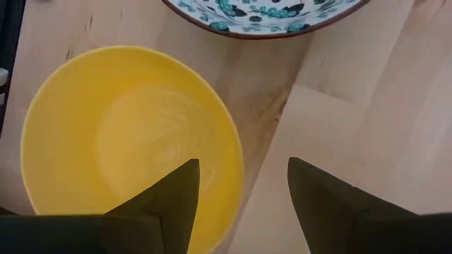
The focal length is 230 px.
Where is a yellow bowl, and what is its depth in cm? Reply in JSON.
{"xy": [130, 141], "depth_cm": 15.4}
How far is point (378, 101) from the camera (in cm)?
13.5
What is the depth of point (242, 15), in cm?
11.8
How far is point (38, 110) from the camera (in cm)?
11.6
